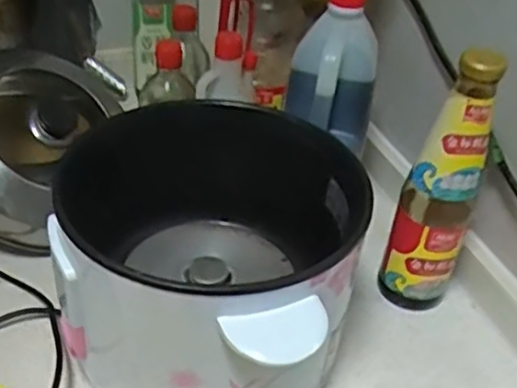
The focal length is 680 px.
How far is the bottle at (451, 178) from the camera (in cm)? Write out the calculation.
Opposite edges: (484, 48), (403, 308)
True span ≈ 26.3 cm
Apparent span = √((484 − 403)² + (308 − 48)²) = 272 px
Distance from the camera = focal length × true span ÷ apparent span = 680 × 26.3 ÷ 272 = 65.8 cm
